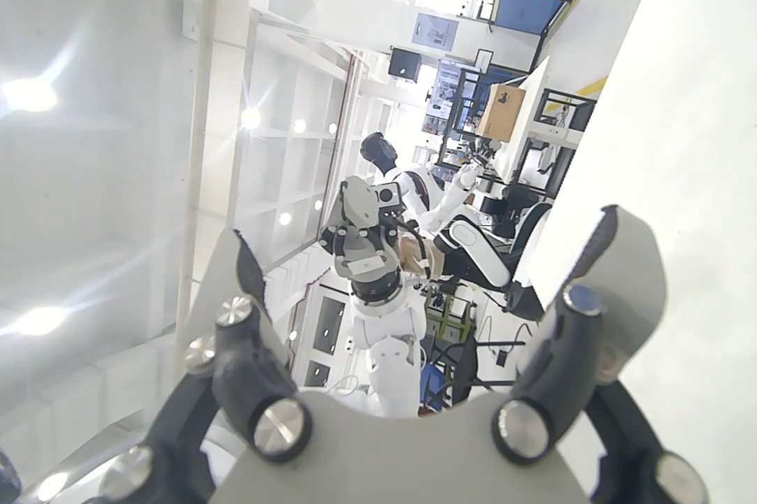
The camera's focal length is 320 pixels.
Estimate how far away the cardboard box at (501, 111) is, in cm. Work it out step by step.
Actual size ~ 29.1 cm
Endpoints: (493, 138), (509, 85)
Size in pixels = sqrt((509 - 493)**2 + (138 - 85)**2) = 55 px
Distance from the camera = focal length * actual size / size in pixels = 320 * 29.1 / 55 = 169.3 cm
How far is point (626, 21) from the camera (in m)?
2.076
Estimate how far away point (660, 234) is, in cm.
30.2
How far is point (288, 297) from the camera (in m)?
5.647
